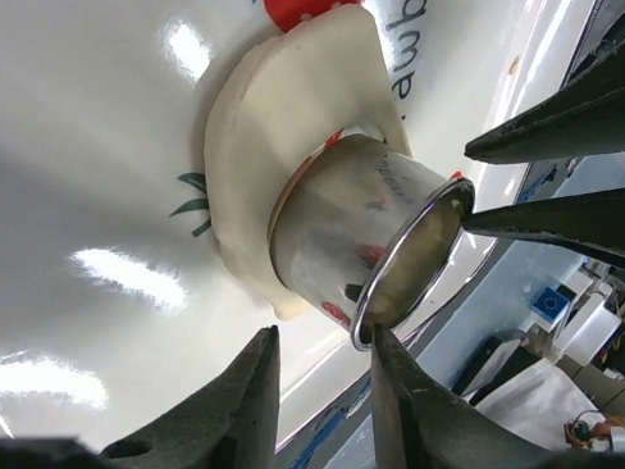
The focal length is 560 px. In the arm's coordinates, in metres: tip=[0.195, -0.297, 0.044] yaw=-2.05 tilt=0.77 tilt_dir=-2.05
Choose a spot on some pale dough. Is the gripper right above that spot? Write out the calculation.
Pale dough: pixel (306, 89)
Where the gripper would land: (255, 273)
Offset right in the picture ≈ 0.022 m
Offset up in the picture ≈ 0.051 m
Picture right, in the arm's axes = (cos(yaw), sin(yaw)) = (cos(-2.05), sin(-2.05)) = (-0.461, -0.887)
Picture up, in the arm's axes = (-sin(yaw), cos(yaw)) = (0.887, -0.461)
Move = offset right × picture right + offset up × picture up = 0.022 × (-0.461, -0.887) + 0.051 × (0.887, -0.461) = (0.035, -0.043) m
Target = tip + move = (0.195, -0.297) + (0.035, -0.043) = (0.230, -0.340) m
Distance to move = √(0.035² + (-0.043)²) = 0.055 m
Lined up (within 0.02 m)? 0.055 ≥ 0.02, so no
